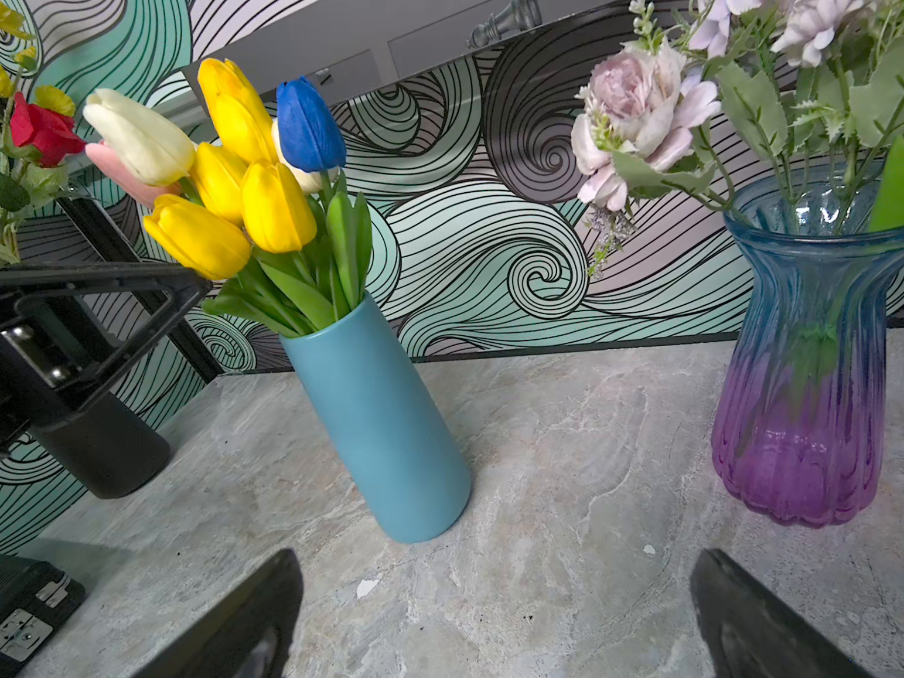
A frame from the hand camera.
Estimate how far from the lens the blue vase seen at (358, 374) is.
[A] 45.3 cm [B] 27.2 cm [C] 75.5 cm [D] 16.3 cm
B
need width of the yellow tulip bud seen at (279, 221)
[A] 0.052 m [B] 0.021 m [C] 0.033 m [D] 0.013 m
C
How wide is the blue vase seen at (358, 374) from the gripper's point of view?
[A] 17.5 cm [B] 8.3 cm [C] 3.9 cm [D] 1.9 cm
B
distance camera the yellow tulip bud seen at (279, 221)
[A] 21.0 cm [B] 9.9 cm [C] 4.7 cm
A
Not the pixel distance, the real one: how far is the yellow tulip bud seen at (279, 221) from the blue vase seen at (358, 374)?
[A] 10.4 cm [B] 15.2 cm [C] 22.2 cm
A
